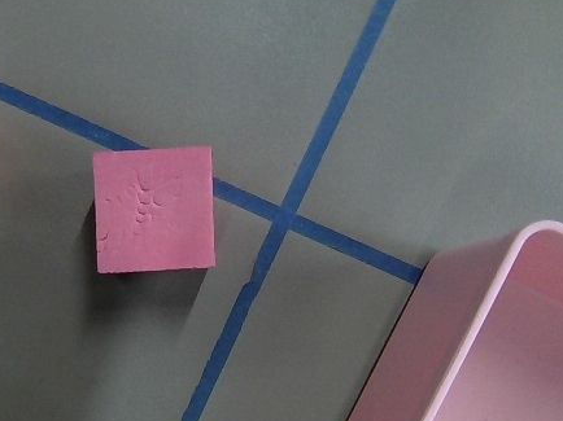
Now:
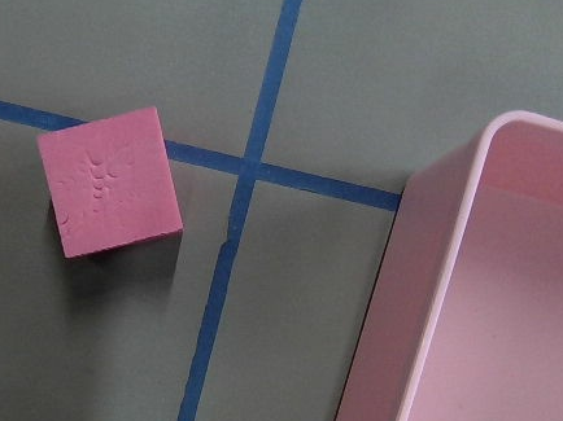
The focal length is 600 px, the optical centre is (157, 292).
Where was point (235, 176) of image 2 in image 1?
[269, 223]
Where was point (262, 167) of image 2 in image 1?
[296, 219]
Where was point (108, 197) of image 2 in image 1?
[149, 223]
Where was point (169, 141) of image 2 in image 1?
[214, 179]
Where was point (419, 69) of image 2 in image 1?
[462, 155]
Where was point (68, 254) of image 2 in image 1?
[100, 269]
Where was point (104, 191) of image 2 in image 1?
[147, 216]
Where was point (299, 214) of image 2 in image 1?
[323, 270]
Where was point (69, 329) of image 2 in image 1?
[82, 338]
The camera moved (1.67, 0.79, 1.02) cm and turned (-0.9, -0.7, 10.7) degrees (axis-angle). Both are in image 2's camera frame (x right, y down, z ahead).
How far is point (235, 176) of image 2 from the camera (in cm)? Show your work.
Same point in image 1: (269, 223)
Lens distortion: small
With the camera's turn undone = (269, 223) rotated by (0.9, 0.7, -10.7) degrees = (261, 193)
Shift in x = 261 − 235 = 26 px
Pixels from centre = 261 − 157 = 104 px
Depth = (focal length × move right − pixels from centre × move ahead) / shift = (600 × 1.67 − 104 × 1.02) / 26 = (1002 − 106.08) / 26 = 895.92 / 26 = 34.5 cm
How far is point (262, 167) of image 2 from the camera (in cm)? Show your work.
Same point in image 1: (296, 219)
Lens distortion: small
With the camera's turn undone = (296, 219) rotated by (0.9, 0.7, -10.7) degrees = (287, 184)
Shift in x = 287 − 262 = 25 px
Pixels from centre = 287 − 157 = 130 px
Depth = (focal length × move right − pixels from centre × move ahead) / shift = (600 × 1.67 − 130 × 1.02) / 25 = (1002 − 132.6) / 25 = 869.4 / 25 = 34.8 cm
